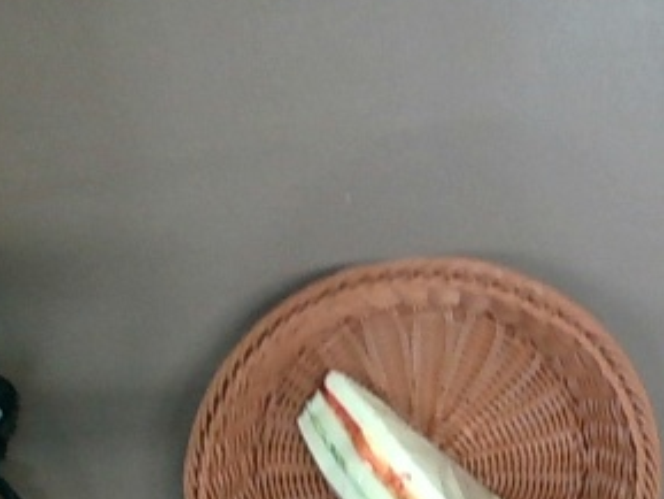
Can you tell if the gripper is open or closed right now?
No, too little of the gripper is in view to tell whether it's open or closed.
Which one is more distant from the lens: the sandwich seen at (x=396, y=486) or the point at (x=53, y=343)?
The point at (x=53, y=343)
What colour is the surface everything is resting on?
Brownish grey
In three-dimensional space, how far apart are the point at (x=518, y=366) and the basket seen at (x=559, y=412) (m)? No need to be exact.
0.04 metres
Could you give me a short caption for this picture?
A sandwich lies in a round woven basket on a plain surface.
